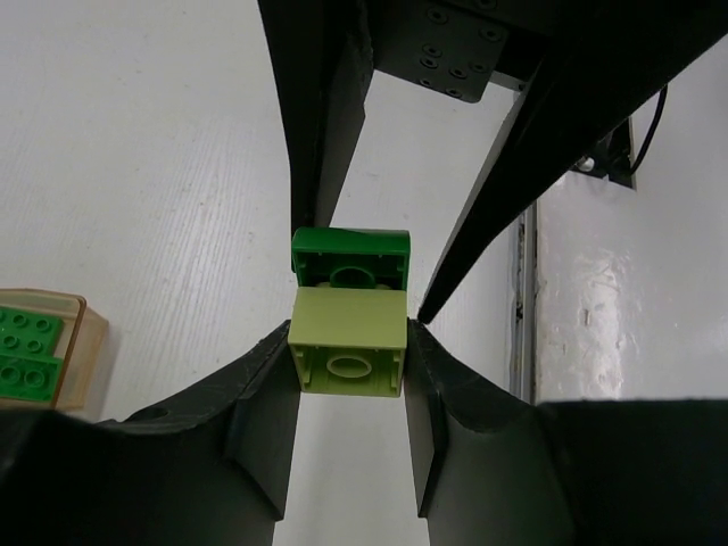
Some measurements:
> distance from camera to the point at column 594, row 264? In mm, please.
490 millimetres.
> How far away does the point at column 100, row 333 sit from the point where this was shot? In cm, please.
Roughly 34.6 centimetres.
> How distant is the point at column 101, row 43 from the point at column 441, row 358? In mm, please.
Somewhere around 479 millimetres.
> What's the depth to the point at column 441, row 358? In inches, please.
About 4.1 inches.
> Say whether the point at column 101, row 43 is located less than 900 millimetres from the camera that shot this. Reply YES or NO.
YES
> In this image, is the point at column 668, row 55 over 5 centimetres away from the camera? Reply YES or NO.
YES
